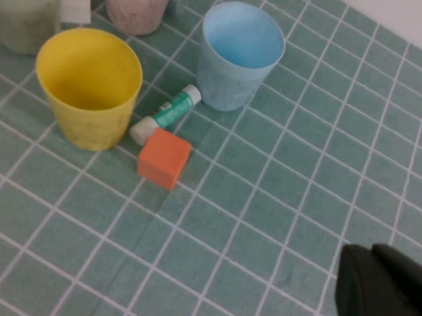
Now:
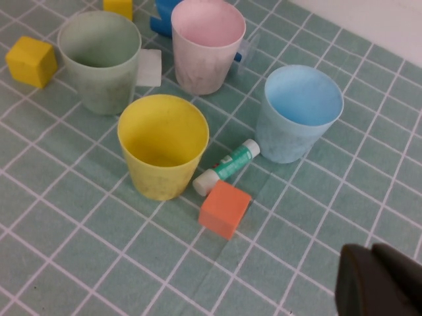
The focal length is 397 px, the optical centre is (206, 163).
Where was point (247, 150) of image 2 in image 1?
[187, 96]
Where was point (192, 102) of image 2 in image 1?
[126, 41]
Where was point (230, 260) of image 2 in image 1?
[172, 211]
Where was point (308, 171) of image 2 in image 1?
[251, 119]
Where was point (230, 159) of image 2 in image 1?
[169, 106]
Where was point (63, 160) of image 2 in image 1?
out of view
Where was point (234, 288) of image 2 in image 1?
[176, 239]
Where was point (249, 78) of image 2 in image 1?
[189, 18]
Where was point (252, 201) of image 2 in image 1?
[194, 150]
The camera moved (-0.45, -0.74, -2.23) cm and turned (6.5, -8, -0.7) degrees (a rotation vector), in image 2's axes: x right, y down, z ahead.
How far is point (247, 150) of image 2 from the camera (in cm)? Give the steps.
Match in image 1: (187, 96)
Lens distortion: small
Corrected for the turn = (187, 96) rotated by (-6.5, 8, 0.7) degrees = (243, 142)
Disparity in y = 142 - 150 = -8 px, too small to triangulate
Depth by eye: about 42.7 cm
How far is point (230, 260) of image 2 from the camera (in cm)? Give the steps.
Match in image 1: (172, 211)
Lens distortion: small
Corrected for the turn = (172, 211) rotated by (-6.5, 8, 0.7) degrees = (227, 257)
Disparity in x = 227 - 230 = -3 px, too small to triangulate
Depth by eye: about 38.2 cm
